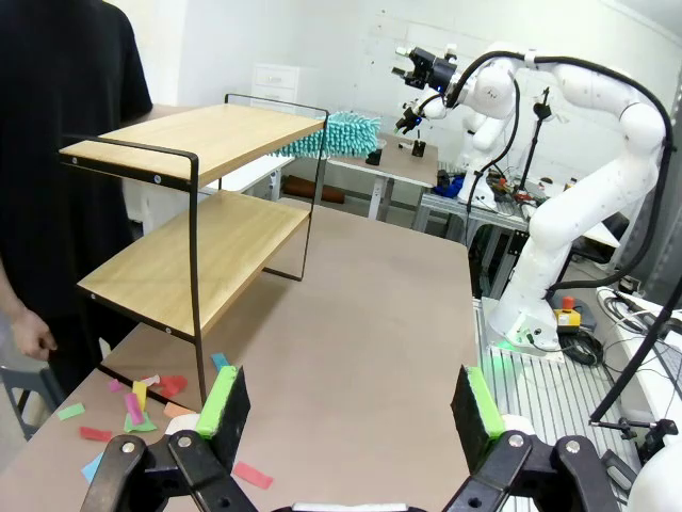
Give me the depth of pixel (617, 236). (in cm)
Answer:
~194.7 cm
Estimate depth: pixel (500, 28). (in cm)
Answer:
~283.6 cm
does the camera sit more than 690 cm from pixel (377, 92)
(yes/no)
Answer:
no
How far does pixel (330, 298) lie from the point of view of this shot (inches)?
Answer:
~31.1 in
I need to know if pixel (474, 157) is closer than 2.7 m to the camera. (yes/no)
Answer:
yes
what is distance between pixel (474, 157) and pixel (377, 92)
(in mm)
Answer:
~1755 mm
